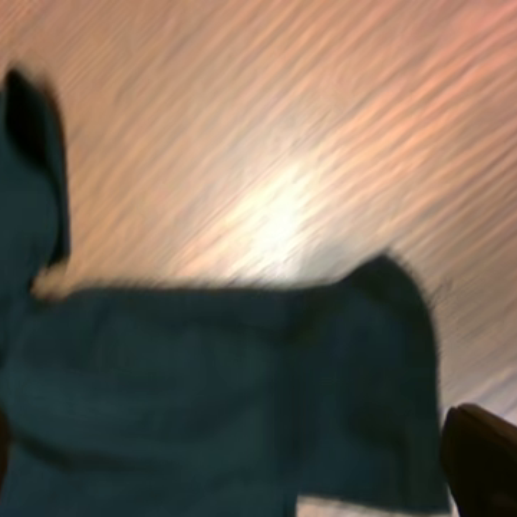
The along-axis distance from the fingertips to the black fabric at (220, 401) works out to 0.160 m.
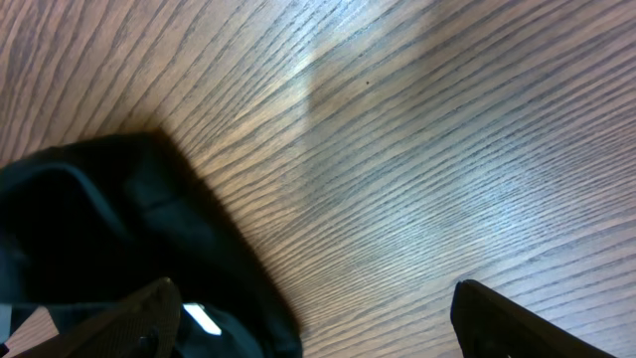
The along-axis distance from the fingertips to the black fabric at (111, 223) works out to 0.101 m.
